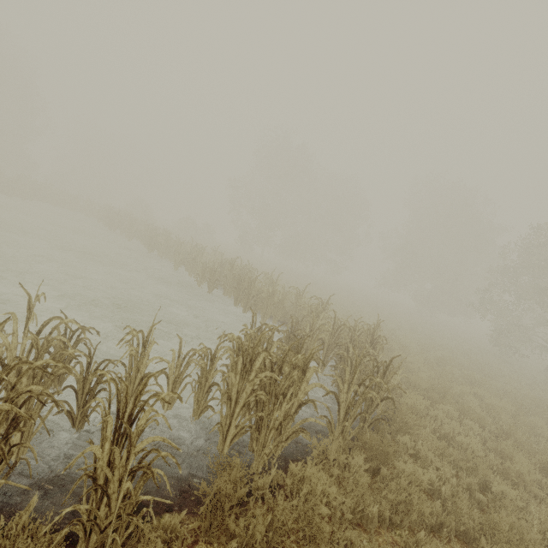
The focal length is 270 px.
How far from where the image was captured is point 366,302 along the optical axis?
92.9ft

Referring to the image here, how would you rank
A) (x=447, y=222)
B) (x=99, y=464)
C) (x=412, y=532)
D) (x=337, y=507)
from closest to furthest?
(x=99, y=464) → (x=337, y=507) → (x=412, y=532) → (x=447, y=222)

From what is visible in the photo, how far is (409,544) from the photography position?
3.42 metres

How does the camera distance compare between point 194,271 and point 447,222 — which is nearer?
point 194,271

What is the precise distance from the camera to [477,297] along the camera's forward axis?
113 feet

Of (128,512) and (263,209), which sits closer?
(128,512)

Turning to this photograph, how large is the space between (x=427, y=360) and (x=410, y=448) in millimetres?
7513

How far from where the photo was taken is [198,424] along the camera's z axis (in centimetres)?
477

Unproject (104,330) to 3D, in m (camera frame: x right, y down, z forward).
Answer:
(-4.50, 1.51, 7.25)

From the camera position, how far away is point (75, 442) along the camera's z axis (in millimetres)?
3723

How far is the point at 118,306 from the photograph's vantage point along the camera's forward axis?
360 inches

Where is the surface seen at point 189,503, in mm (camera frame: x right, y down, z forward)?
(-1015, 2768, 3299)

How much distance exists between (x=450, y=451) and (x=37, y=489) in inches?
272

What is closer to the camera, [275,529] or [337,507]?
[275,529]

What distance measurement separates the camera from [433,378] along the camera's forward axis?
10211 millimetres

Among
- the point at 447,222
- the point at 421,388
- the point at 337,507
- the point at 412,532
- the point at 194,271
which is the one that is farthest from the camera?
the point at 447,222

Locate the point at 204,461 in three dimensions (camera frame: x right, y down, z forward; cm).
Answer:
(-102, 273, 400)

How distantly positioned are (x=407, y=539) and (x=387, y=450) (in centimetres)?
120

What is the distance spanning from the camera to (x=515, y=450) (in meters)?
6.04

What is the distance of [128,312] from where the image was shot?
29.0 ft

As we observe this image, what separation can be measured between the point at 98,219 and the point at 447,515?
30.4 m
